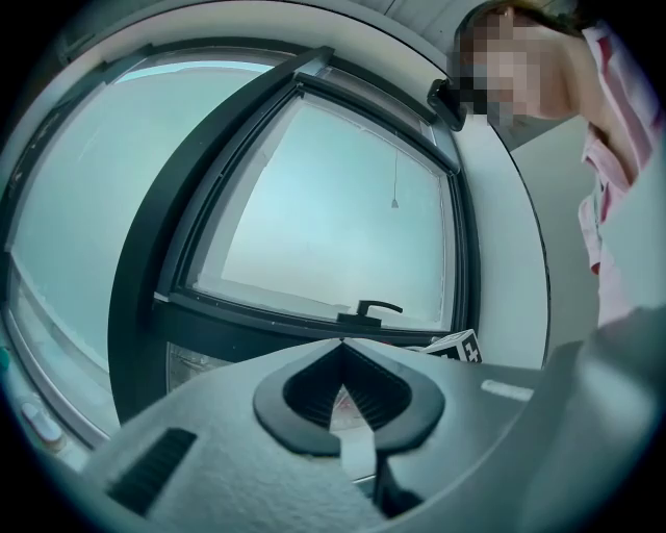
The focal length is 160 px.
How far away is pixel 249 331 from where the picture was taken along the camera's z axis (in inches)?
9.63

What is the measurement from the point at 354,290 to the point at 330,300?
0.229 ft

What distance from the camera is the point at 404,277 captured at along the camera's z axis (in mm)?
476

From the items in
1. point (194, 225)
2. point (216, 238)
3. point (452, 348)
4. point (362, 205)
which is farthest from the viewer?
point (362, 205)

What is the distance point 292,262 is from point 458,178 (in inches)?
33.37

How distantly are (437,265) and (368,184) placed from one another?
0.40m

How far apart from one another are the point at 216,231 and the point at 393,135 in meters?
0.71

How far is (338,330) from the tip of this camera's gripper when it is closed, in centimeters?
21.5

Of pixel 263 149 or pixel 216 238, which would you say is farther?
pixel 263 149

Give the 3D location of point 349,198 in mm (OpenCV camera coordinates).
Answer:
(39, -196, 446)

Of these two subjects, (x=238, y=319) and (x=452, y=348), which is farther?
(x=238, y=319)

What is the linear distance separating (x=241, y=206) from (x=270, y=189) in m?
0.08

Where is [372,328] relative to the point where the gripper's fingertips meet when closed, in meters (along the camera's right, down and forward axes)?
(0.076, 0.097, 0.237)

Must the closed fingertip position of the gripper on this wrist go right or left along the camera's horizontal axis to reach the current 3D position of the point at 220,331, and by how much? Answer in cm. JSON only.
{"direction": "left", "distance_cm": 21.1}

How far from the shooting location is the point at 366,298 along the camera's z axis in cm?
41.4

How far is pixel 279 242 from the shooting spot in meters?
0.36

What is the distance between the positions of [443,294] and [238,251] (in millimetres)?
691

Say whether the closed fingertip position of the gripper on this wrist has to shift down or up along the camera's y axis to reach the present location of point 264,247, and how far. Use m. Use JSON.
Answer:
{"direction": "up", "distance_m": 0.092}

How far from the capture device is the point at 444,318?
1.675ft

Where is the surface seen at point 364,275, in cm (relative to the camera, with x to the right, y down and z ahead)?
(7.8, 3.1, 42.3)

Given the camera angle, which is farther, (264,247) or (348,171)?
(348,171)

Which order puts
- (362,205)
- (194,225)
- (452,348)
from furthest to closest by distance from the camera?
(362,205) → (194,225) → (452,348)

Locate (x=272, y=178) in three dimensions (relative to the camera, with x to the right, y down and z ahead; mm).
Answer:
(-170, -228, 372)

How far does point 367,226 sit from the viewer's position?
453mm

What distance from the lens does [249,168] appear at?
349 mm

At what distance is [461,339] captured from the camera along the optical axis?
17.8cm

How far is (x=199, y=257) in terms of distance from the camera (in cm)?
26.2
